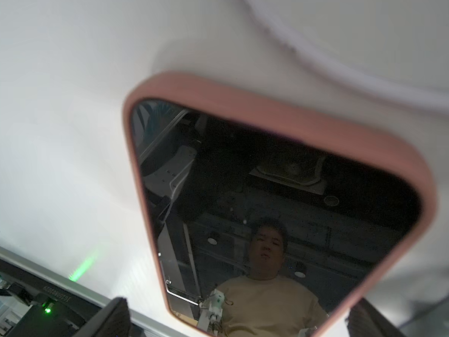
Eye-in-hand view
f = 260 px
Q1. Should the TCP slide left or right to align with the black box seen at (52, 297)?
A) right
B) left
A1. B

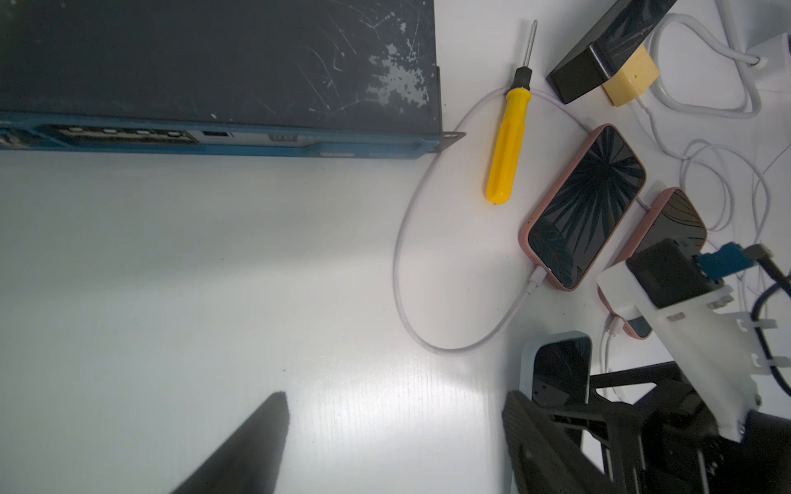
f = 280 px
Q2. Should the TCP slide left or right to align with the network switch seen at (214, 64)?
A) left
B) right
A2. A

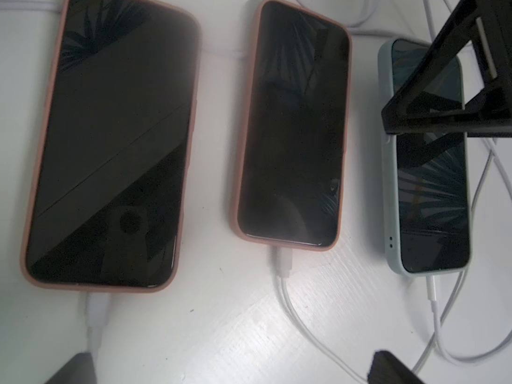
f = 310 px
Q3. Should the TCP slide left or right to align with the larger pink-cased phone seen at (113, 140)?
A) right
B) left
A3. B

